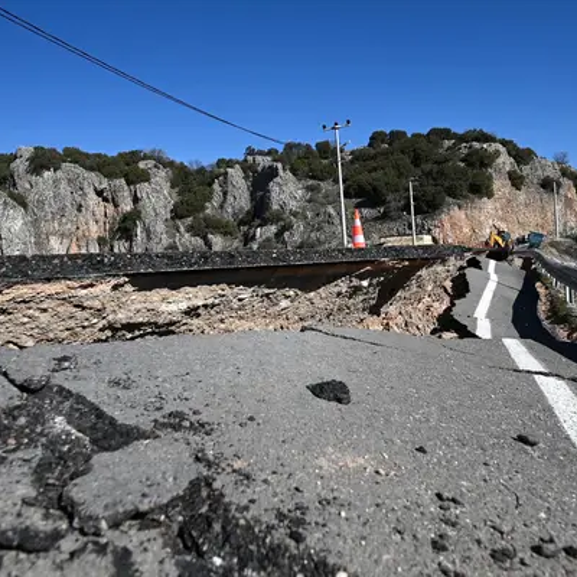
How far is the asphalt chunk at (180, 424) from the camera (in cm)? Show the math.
Edge pixels: (154, 420), (216, 427)
True span ≈ 28.3 cm
Span in the image = √((216 - 154)² + (427 - 420)²) = 62 px
Focal length ≈ 520 px
Distance = focal length · true span / span in the image = 520 · 28.3 / 62 = 237.4 cm
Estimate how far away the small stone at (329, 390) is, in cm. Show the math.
Edge pixels: (306, 386), (351, 396)
True span ≈ 27.0 cm
Span in the image = √((351 - 306)² + (396 - 386)²) = 46 px
Distance = focal length · true span / span in the image = 520 · 27.0 / 46 = 305.2 cm
